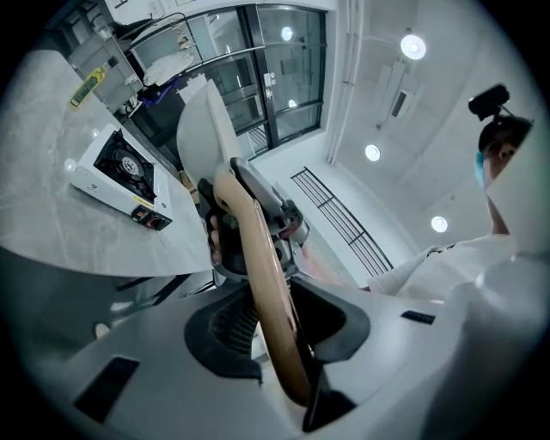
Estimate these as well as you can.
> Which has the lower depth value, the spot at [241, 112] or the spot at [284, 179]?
the spot at [241, 112]
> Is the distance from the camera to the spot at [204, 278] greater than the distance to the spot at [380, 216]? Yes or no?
no
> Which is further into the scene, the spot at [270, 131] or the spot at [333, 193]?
the spot at [333, 193]
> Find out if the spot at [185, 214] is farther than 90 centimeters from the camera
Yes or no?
no
